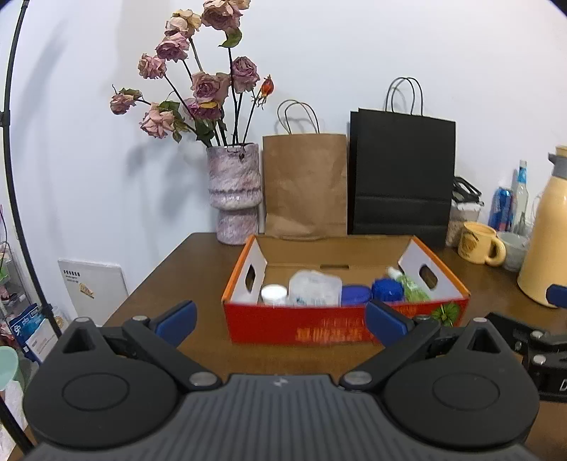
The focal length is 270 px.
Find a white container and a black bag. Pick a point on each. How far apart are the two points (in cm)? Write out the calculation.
White container: pixel (310, 287), depth: about 32.0 cm
Black bag: pixel (400, 156), depth: about 54.5 cm
Offset across the image: about 34.3 cm
Depth offset = 54.5 - 32.0 = 22.5 cm
Total distance = sqrt(offset across the image^2 + depth offset^2) = sqrt(34.3^2 + 22.5^2) = 41.0 cm
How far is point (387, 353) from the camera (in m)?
0.071
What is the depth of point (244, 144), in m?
0.575
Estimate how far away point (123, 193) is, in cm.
75.7
